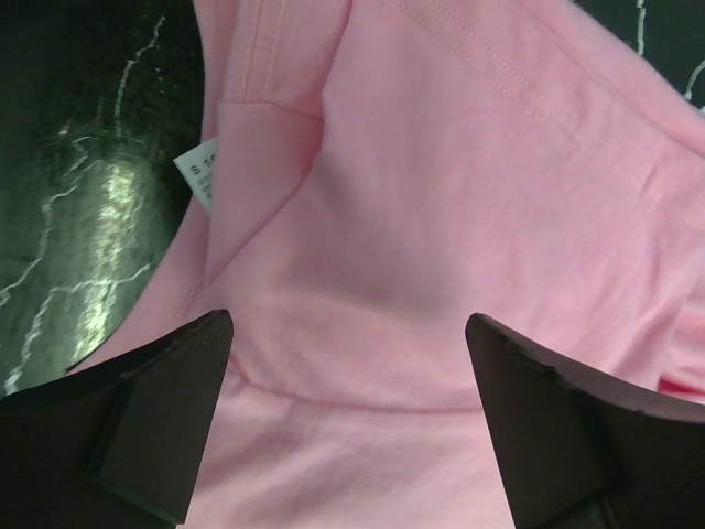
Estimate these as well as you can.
Under 4 inches from my fingertips to the pink cloth at (434, 162)? Answer: Yes
gripper has to go right for the small white label at (194, 164)? Answer: No
Give me the range from the camera to the small white label at (194, 164). Answer: About 5.7 inches
